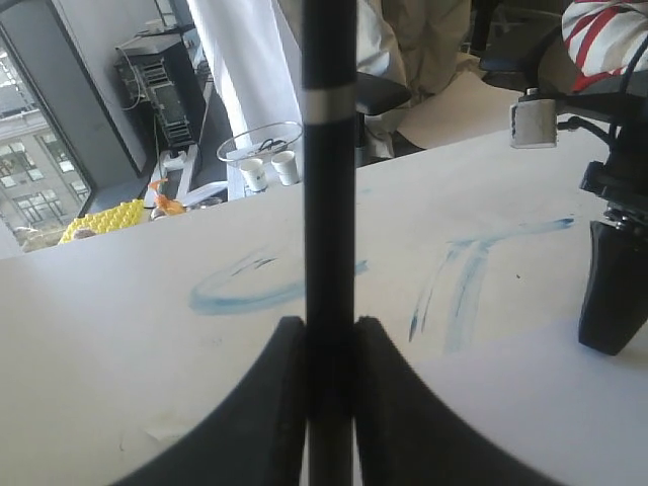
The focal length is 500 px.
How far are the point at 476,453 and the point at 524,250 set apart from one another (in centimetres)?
34.5

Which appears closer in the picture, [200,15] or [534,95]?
[534,95]

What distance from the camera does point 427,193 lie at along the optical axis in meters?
0.476

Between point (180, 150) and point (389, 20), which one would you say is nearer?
point (389, 20)

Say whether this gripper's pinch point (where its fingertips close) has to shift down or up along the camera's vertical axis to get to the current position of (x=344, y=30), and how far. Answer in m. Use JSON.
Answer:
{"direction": "up", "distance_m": 0.063}

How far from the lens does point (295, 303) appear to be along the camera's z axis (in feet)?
1.295

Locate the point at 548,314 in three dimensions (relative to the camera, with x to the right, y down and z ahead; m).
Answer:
(0.147, 0.062, 0.329)

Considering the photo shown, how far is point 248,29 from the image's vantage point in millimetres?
2079

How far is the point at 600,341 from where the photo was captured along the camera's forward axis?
0.288 m

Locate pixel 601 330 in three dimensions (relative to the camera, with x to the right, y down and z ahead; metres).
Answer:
(0.158, 0.063, 0.286)

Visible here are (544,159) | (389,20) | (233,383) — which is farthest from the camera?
(389,20)

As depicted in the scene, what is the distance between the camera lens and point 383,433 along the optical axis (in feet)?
0.239

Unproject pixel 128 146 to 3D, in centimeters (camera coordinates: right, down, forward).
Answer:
(-86.8, -32.8, 222.4)

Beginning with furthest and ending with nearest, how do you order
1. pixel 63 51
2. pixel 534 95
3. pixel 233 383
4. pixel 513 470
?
pixel 63 51
pixel 233 383
pixel 534 95
pixel 513 470

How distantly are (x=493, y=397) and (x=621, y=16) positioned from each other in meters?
0.872

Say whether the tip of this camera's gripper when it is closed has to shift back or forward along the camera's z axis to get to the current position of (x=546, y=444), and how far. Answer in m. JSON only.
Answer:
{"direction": "forward", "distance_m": 0.141}

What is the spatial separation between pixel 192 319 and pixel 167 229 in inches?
6.15

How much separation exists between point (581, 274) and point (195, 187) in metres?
1.874

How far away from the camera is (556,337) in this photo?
31.3 cm

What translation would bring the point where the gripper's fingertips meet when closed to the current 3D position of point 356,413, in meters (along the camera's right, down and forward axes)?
(0.005, 0.009, -0.013)

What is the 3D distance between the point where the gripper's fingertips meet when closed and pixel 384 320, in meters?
0.244

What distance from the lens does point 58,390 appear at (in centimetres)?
37.8

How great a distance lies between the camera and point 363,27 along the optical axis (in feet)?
3.681

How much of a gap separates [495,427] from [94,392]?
27.8cm

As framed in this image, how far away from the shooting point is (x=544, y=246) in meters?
0.384

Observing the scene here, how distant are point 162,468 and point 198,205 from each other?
1.874 m

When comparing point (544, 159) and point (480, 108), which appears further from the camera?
point (480, 108)
